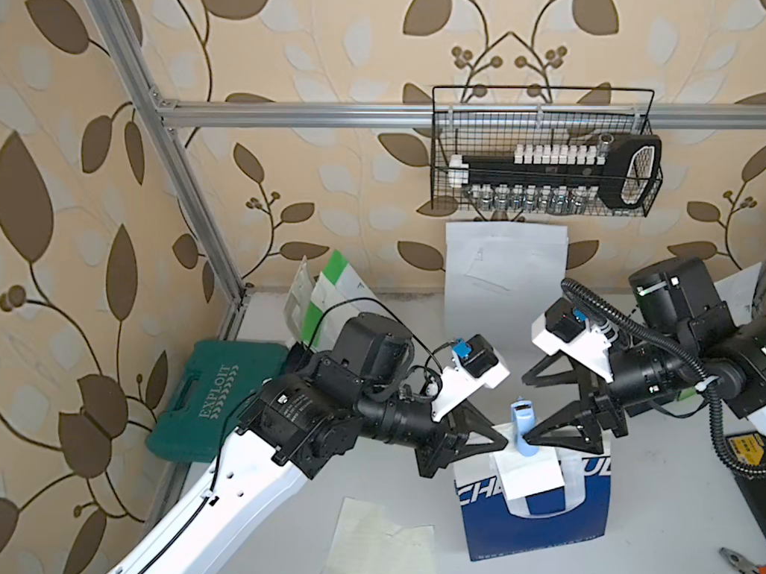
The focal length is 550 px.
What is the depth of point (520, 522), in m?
0.694
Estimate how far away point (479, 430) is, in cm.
58.2
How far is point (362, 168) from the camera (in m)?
1.034
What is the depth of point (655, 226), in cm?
112.7
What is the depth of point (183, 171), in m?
1.017
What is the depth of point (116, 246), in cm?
86.5
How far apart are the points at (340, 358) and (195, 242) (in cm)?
78.8
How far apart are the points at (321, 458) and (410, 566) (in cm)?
46.3
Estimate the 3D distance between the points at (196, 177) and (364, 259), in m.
0.356
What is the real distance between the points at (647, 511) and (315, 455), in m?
0.647
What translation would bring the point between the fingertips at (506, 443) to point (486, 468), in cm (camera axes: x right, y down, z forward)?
-2.1, 3.1, 1.6
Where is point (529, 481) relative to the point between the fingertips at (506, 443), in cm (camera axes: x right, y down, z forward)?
3.0, 5.0, 2.7
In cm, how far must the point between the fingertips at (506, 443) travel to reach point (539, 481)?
6.8
